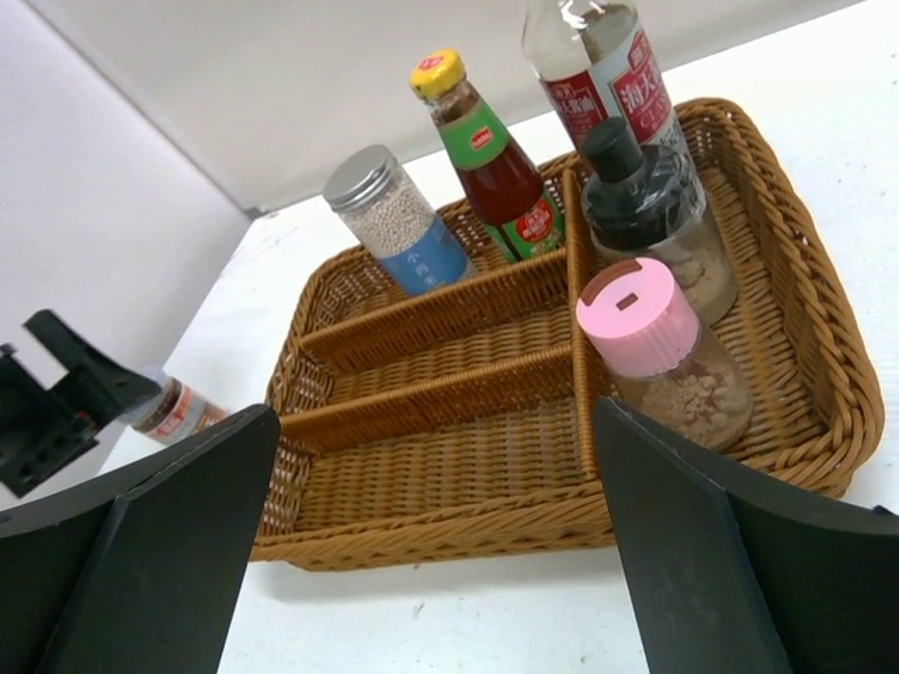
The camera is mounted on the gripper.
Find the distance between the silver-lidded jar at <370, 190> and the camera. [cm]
It's roughly 37 centimetres from the lens.
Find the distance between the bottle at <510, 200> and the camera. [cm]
It's roughly 36 centimetres from the lens.
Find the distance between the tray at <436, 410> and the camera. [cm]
It's roughly 39 centimetres from the lens.
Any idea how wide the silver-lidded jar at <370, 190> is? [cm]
About 6 centimetres, judging by the image.
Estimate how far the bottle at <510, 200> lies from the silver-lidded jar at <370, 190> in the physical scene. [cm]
Looks like 10 centimetres.
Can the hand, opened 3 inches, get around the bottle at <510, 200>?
yes
